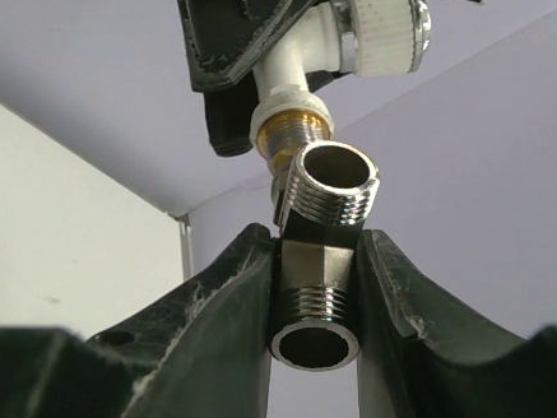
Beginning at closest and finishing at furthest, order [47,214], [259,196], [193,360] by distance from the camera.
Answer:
[193,360] → [47,214] → [259,196]

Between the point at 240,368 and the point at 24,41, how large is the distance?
2.647 ft

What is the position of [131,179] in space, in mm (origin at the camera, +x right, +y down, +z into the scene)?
(-266, -57, 1032)

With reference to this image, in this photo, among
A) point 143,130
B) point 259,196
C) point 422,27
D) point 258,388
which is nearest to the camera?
point 258,388

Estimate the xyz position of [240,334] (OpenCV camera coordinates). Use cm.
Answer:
(-0.6, 2.0, 8.9)

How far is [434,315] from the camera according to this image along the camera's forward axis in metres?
0.09

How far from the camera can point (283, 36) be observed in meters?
0.20

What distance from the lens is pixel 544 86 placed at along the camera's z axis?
0.79 metres

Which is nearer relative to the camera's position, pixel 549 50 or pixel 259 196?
pixel 549 50

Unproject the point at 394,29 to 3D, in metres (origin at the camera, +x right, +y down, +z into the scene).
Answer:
(0.045, -0.069, 0.205)

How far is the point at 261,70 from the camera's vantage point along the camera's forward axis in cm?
20.4

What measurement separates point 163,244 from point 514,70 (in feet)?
2.17

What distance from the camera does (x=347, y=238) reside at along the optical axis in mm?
127

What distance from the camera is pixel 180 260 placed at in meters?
1.03

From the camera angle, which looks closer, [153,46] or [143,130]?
[153,46]

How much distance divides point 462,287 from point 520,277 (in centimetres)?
7.9

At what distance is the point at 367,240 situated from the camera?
0.13 meters

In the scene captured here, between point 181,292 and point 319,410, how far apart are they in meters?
0.75

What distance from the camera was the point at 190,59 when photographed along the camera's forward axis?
190 millimetres

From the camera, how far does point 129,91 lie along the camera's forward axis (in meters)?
0.87

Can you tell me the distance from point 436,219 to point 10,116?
2.076 feet

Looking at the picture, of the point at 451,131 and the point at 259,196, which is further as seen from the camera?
the point at 259,196
